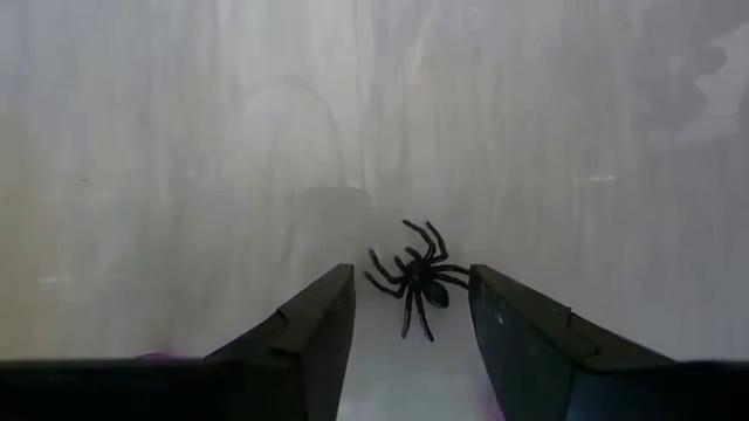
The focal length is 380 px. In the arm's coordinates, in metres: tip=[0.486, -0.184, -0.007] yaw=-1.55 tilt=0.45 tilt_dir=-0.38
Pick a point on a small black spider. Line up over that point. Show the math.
Small black spider: at (417, 278)
Spot straight below the gripper: (412, 280)
Offset right in the picture ~ -0.002 m
Offset up in the picture ~ 0.001 m
Picture right, in the arm's axes = (cos(yaw), sin(yaw)) = (cos(-1.55), sin(-1.55)) = (0.021, -1.000)
Picture up, in the arm's axes = (-sin(yaw), cos(yaw)) = (1.000, 0.021)
Move = offset right * picture right + offset up * picture up = -0.002 * (0.021, -1.000) + 0.001 * (1.000, 0.021) = (0.001, 0.002) m
Target = tip + move = (0.486, -0.184) + (0.001, 0.002) = (0.487, -0.182) m
Distance to move = sqrt(0.001**2 + 0.002**2) = 0.002 m
Lined up to begin with (within 0.02 m)? 0.002 < 0.02, so yes
